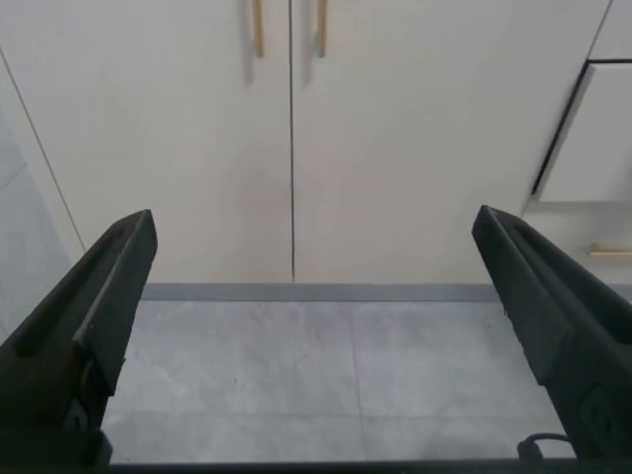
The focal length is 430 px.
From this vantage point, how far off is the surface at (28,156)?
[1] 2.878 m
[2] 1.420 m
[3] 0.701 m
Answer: [3] 0.701 m
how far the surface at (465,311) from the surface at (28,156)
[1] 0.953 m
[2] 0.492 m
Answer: [1] 0.953 m
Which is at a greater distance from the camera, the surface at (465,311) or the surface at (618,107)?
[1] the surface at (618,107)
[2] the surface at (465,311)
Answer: [2] the surface at (465,311)
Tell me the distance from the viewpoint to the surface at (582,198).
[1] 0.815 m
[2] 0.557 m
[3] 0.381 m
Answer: [1] 0.815 m
